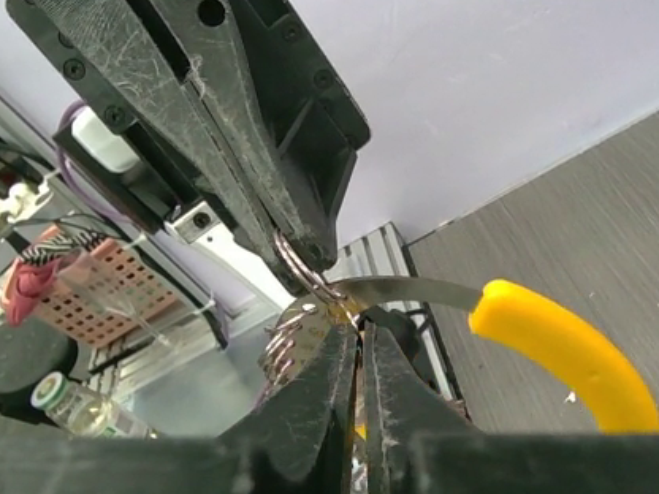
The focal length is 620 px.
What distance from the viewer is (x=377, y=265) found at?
2.790 feet

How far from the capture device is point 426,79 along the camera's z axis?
781 millimetres

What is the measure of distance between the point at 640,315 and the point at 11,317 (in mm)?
877

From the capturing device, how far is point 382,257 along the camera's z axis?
85.9cm

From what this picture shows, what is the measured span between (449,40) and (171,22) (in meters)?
0.636

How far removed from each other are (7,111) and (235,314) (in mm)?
405

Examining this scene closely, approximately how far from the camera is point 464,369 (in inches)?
26.07

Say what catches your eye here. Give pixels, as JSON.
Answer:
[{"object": "thin metal strip", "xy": [411, 293]}]

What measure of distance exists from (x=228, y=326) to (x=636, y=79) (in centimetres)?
66.7

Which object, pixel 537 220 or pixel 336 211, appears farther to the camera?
pixel 537 220

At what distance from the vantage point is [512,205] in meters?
0.796

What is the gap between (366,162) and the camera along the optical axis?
0.847m

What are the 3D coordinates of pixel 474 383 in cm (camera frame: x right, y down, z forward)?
(15.3, 14.5, 64.4)

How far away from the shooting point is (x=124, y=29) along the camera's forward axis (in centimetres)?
17.8

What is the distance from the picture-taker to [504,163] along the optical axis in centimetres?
86.6

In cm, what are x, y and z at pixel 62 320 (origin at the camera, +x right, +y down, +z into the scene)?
(-43.7, 12.2, 104.6)

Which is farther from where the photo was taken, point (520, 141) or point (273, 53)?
point (520, 141)

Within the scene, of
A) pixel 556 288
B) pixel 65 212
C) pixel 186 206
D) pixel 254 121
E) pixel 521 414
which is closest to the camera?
pixel 254 121
